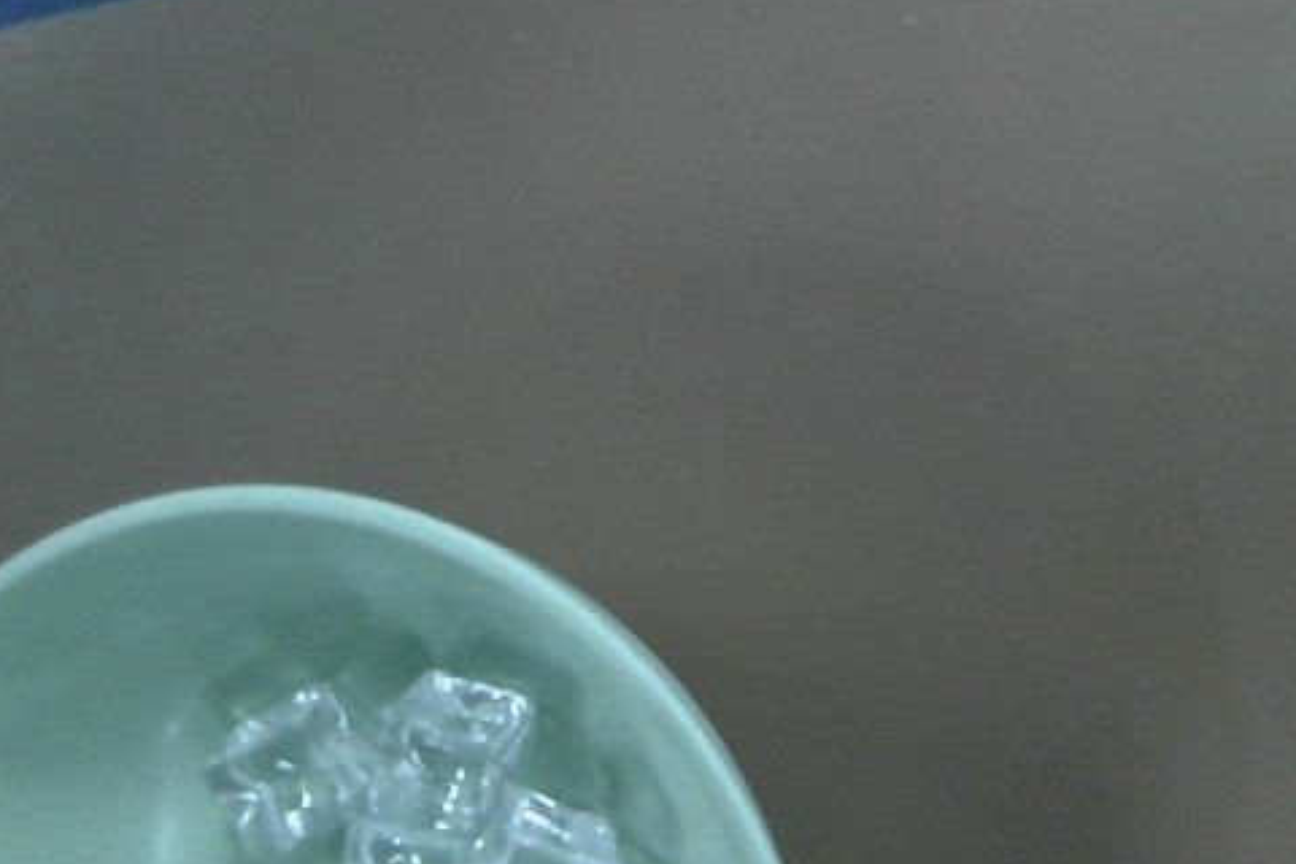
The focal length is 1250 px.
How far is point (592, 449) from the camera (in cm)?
20.1
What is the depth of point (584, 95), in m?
0.206
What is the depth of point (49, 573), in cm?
15.8
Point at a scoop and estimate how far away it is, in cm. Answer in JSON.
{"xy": [17, 816], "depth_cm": 18.1}
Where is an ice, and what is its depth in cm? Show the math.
Pixel: (292, 770)
Edges: (225, 811), (360, 737)
Span in the image = √((360 − 225)² + (811 − 737)²) = 154 px
Actual span ≈ 2.5 cm
Distance from the camera = focal length × actual span / span in the image = 1250 × 2.5 / 154 = 20.3 cm
